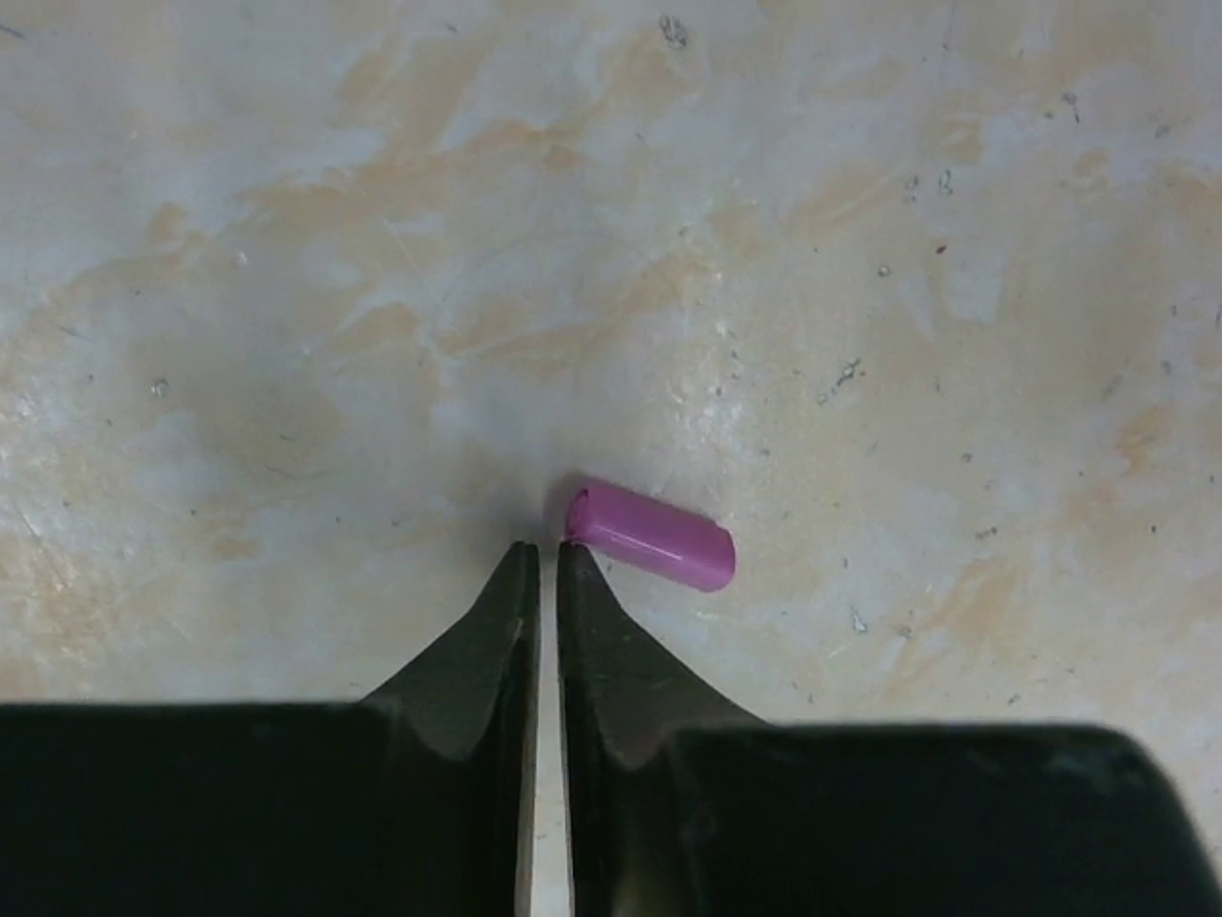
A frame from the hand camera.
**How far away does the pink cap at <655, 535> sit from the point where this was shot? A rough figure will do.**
Around 0.15 metres

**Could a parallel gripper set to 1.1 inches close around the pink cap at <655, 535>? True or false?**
True

